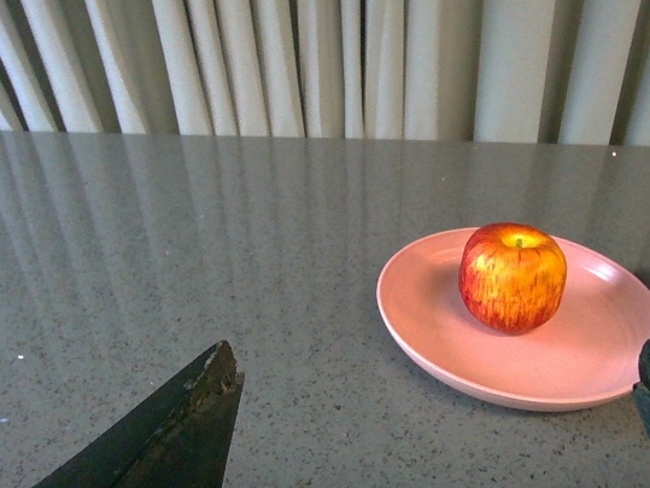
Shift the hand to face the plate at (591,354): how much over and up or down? Right by 127 millimetres, down by 150 millimetres
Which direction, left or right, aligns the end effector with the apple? Right
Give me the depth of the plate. 316 millimetres
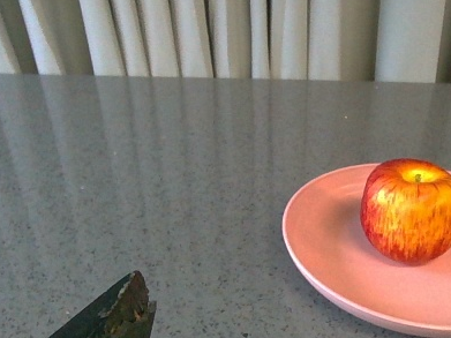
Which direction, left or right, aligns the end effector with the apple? Right
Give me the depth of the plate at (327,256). 340 millimetres
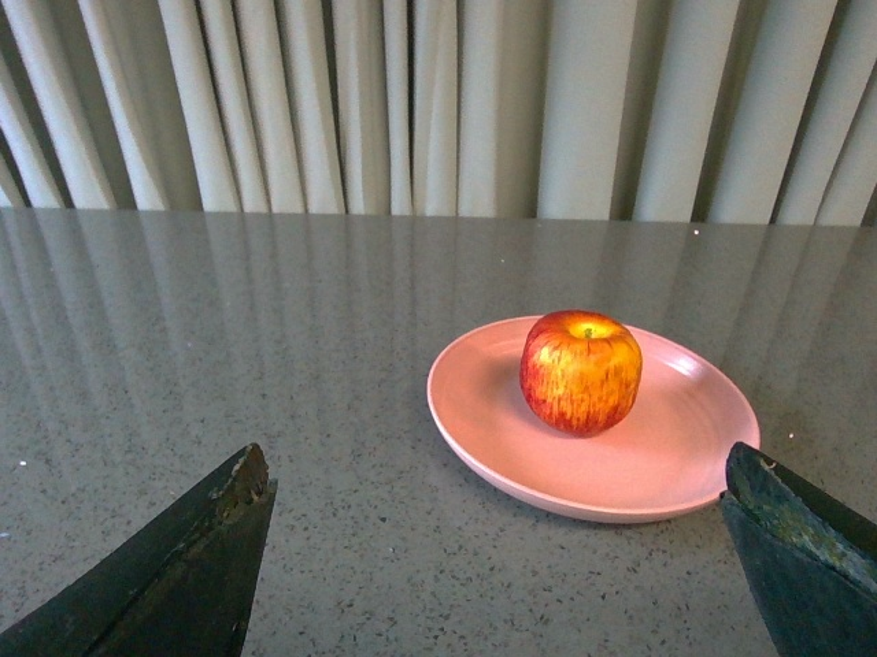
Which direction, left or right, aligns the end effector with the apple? Right
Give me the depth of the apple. 301 millimetres
